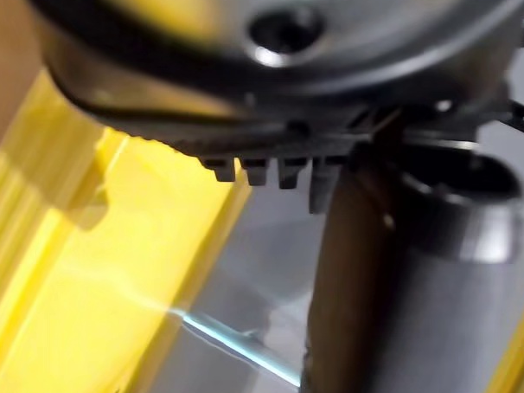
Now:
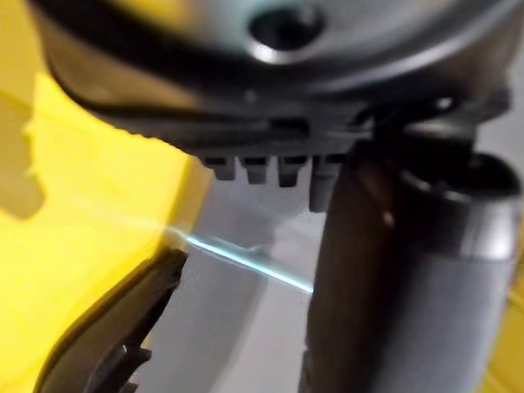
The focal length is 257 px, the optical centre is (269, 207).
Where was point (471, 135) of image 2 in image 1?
on the gripper
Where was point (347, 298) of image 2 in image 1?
on the gripper
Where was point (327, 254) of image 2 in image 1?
on the gripper
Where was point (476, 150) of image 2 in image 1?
on the gripper
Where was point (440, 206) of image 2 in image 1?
on the gripper
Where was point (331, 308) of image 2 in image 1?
on the gripper
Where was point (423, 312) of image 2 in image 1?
on the gripper
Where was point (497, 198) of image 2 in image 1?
on the gripper
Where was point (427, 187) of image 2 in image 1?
on the gripper
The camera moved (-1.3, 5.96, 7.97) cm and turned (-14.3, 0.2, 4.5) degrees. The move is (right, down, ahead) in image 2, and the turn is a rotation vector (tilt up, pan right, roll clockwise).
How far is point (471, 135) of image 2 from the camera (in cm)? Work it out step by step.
Match in image 1: it moves with the camera, so can't triangulate
Depth ≈ 5.4 cm
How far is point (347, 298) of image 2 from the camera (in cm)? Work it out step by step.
Match in image 1: it moves with the camera, so can't triangulate
Depth ≈ 6.3 cm
